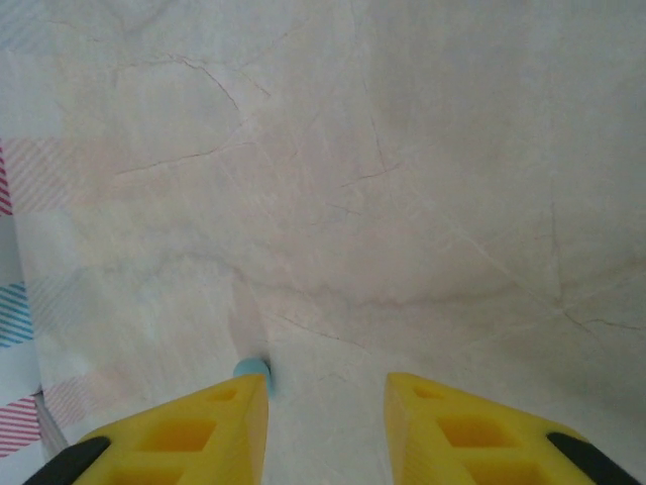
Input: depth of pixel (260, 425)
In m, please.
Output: 0.09 m.
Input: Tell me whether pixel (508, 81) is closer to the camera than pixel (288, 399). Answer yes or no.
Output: Yes.
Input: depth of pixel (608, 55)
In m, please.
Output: 0.07 m.
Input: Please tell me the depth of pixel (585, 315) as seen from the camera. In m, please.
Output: 0.09 m.
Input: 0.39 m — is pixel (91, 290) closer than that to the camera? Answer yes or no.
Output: Yes.
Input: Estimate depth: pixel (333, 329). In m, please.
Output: 0.14 m.
